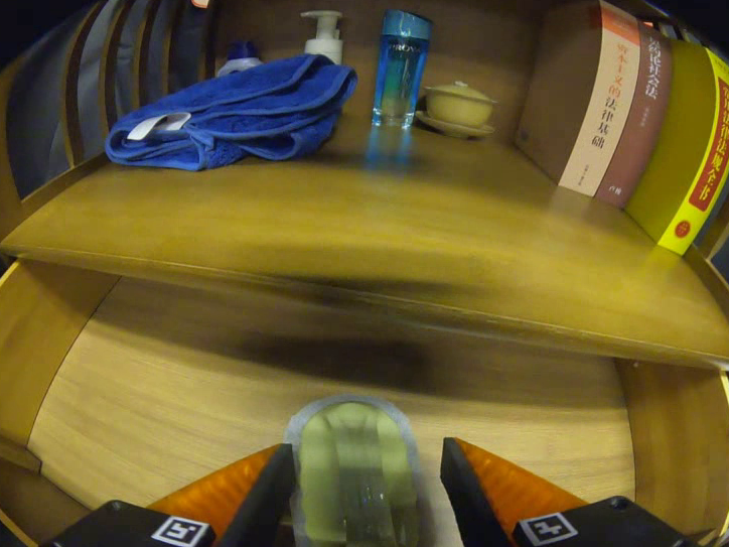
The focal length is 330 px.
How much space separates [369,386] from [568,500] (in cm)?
15.5

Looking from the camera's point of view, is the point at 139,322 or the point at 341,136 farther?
the point at 341,136

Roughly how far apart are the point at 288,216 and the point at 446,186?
0.105 meters

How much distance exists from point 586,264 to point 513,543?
15.1 cm

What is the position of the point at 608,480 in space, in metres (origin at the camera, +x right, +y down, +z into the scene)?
(0.192, 0.170, 0.149)

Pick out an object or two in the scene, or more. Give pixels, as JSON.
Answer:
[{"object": "blue bottle", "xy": [401, 65]}]

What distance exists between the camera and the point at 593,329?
107 millimetres

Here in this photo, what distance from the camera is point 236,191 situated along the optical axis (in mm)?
170

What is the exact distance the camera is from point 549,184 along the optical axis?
0.817 ft

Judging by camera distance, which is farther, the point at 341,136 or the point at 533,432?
the point at 341,136

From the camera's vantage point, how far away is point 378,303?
0.111 m

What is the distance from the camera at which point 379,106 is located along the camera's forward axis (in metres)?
0.338

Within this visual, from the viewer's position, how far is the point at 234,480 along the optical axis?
0.300 ft

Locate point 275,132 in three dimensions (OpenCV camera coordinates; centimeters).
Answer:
(-5.6, -10.6, 18.9)

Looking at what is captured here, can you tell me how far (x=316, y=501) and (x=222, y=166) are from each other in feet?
0.757

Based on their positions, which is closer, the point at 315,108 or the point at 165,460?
the point at 165,460

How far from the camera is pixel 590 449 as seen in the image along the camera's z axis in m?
0.171

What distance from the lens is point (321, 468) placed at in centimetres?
12.1
